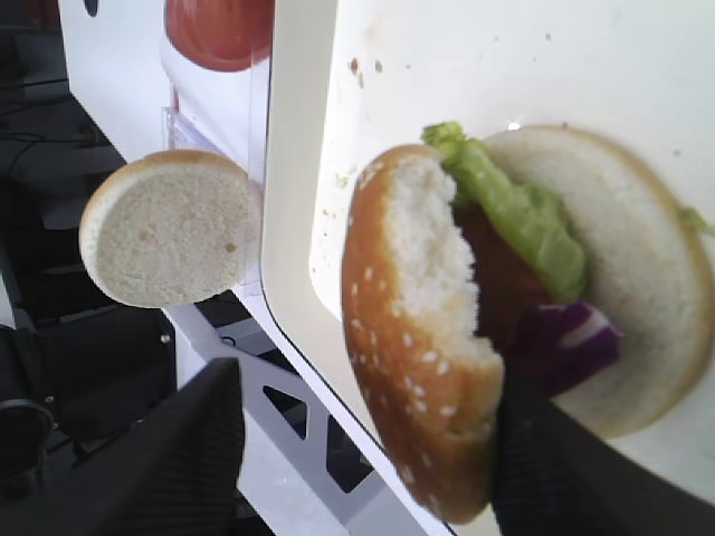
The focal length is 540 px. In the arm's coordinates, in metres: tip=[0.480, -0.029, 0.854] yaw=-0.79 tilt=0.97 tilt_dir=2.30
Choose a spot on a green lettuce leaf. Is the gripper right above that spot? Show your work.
Green lettuce leaf: pixel (525, 212)
Going straight down, the gripper lands at: (502, 344)
Gap right in the image ≈ 0.002 m
Gap up in the image ≈ 0.036 m
Image right, in the arm's axes = (cos(yaw), sin(yaw)) = (cos(-0.79), sin(-0.79)) = (0.704, -0.710)
Image up, in the arm's axes = (-sin(yaw), cos(yaw)) = (0.710, 0.704)
Move = gap right * image right + gap up * image up = 0.002 * (0.704, -0.710) + 0.036 * (0.710, 0.704) = (0.027, 0.024) m
New position = tip + move = (0.480, -0.029) + (0.027, 0.024) = (0.507, -0.005) m
Distance to move = sqrt(0.027^2 + 0.024^2) = 0.036 m
Lined up (within 0.02 m)? 0.036 >= 0.02, so no
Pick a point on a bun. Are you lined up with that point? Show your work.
Bun: pixel (170, 228)
Going straight down, the gripper lands at: (502, 344)
Gap right in the image ≈ -0.192 m
Gap up in the image ≈ -0.011 m (as if seen from straight overhead; perspective puts the point's pixel above the landing spot)
Image right, in the arm's axes = (cos(yaw), sin(yaw)) = (cos(-0.79), sin(-0.79)) = (0.704, -0.710)
Image up, in the arm's axes = (-sin(yaw), cos(yaw)) = (0.710, 0.704)
Move = gap right * image right + gap up * image up = -0.192 * (0.704, -0.710) + (-0.011) * (0.710, 0.704) = (-0.143, 0.129) m
New position = tip + move = (0.480, -0.029) + (-0.143, 0.129) = (0.337, 0.100) m
Distance to move = sqrt((-0.143)^2 + 0.129^2) = 0.193 m
Lined up (within 0.02 m)? 0.193 >= 0.02, so no
